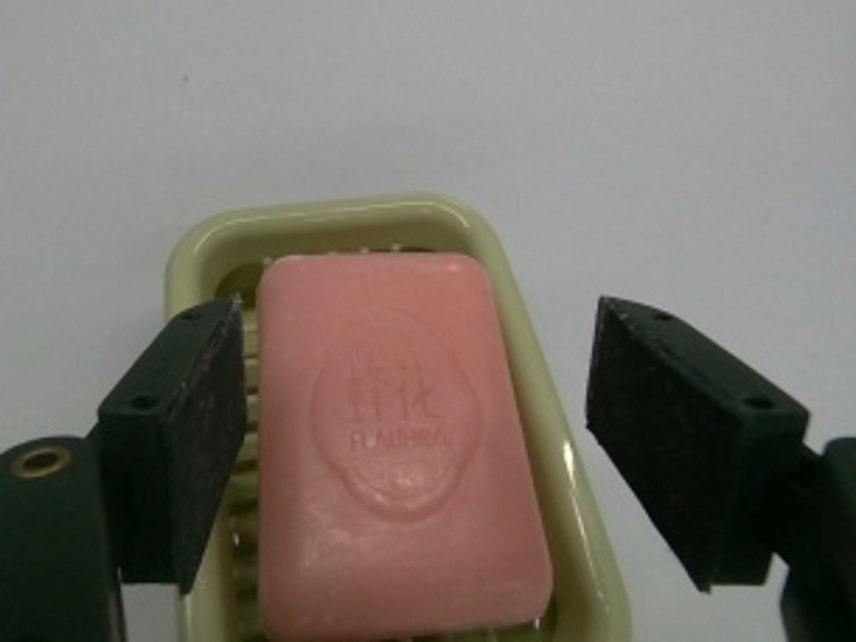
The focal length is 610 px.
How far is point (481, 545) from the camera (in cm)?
10.2
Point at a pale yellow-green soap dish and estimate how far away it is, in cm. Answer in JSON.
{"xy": [349, 220], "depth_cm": 15.7}
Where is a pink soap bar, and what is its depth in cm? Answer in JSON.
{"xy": [397, 444], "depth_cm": 10.8}
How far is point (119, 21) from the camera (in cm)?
23.1
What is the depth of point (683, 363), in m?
0.077
